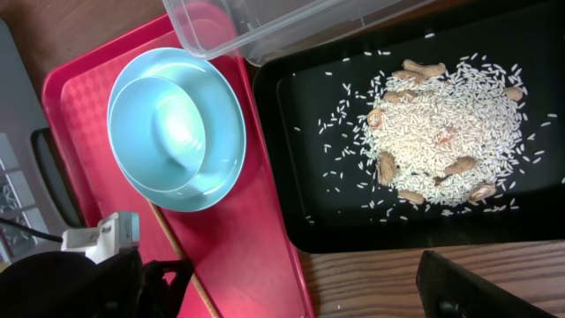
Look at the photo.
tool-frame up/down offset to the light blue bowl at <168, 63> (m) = 0.036 up
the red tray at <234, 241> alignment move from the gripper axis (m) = 0.057 to the left and 0.167 down
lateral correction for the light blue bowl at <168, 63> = left
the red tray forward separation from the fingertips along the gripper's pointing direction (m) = 0.204
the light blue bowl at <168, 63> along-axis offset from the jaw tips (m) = 0.255
